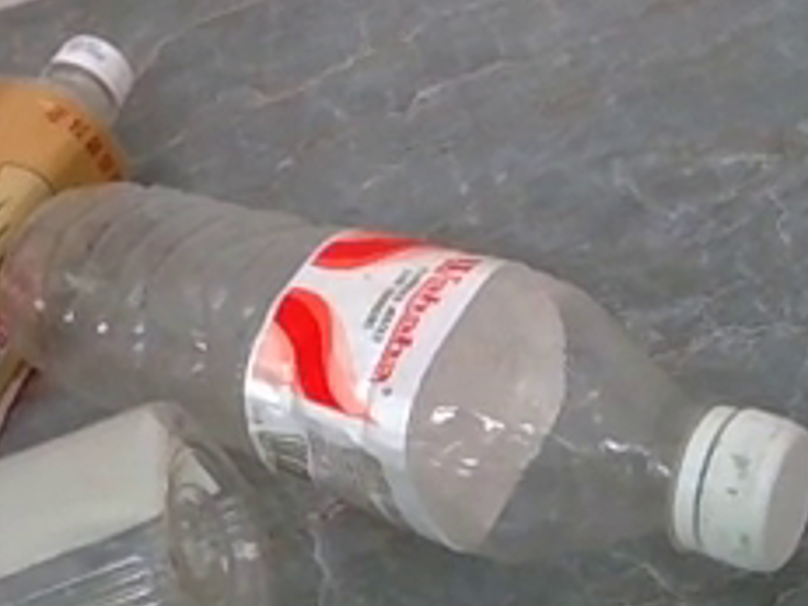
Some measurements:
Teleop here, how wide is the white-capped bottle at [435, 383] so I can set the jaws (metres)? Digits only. 0.062
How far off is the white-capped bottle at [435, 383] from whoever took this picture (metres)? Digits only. 0.300
